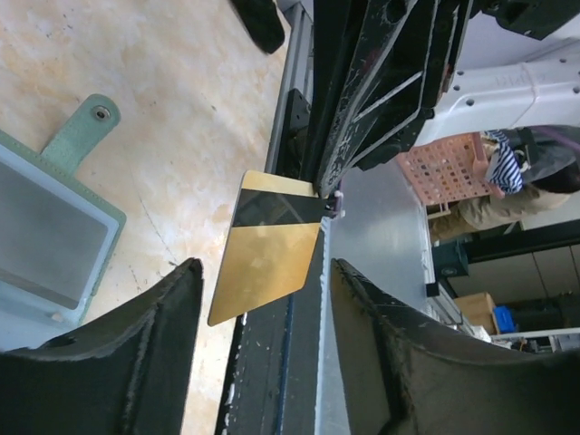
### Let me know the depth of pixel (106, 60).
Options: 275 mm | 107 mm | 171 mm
275 mm

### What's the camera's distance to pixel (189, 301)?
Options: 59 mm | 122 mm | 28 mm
122 mm

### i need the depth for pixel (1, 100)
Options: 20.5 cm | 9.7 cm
20.5 cm

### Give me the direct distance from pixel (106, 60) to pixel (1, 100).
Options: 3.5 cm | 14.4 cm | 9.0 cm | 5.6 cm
9.0 cm

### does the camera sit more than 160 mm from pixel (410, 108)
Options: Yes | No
Yes

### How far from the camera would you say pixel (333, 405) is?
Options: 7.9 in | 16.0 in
16.0 in

